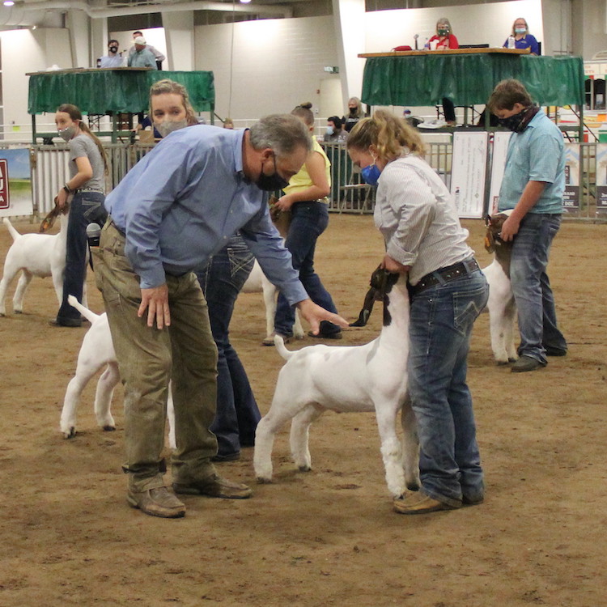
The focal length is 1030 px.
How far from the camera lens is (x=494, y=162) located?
54.5 feet

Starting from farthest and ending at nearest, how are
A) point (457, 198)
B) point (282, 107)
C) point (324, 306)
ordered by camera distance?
point (282, 107), point (457, 198), point (324, 306)

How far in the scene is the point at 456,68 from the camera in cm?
1841

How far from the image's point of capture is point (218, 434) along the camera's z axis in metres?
5.28

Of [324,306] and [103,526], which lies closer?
[103,526]

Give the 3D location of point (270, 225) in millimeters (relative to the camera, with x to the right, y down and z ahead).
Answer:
(-145, -345, 4543)

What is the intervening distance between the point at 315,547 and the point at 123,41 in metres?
33.8

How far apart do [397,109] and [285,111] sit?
5609 mm

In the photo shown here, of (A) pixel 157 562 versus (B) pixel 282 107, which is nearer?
(A) pixel 157 562

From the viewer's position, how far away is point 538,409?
6.25 m

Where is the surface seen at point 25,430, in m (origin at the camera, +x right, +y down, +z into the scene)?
(-1.59, 0.73, 5.87)

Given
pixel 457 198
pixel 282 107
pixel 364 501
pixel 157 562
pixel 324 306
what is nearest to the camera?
pixel 157 562

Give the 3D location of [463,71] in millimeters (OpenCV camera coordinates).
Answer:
(2860, -4149, 18391)

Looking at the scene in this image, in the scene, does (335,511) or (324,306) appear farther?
(324,306)

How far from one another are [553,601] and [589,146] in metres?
14.7

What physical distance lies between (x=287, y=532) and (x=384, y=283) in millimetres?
1117

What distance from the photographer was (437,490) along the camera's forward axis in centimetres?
443

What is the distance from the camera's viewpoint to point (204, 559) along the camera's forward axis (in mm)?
3941

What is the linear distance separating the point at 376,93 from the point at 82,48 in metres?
18.4

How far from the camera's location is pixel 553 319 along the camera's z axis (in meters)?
7.69

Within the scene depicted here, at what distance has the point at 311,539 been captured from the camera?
418cm

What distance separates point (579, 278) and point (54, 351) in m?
6.21

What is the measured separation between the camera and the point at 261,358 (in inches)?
306
